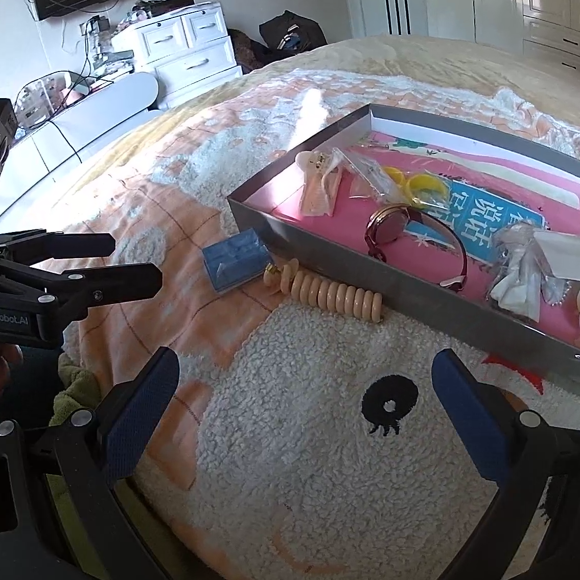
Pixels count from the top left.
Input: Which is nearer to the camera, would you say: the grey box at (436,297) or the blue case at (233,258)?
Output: grey box
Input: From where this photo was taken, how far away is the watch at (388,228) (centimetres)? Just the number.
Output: 20.9
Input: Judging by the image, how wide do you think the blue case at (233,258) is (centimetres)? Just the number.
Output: 4.1
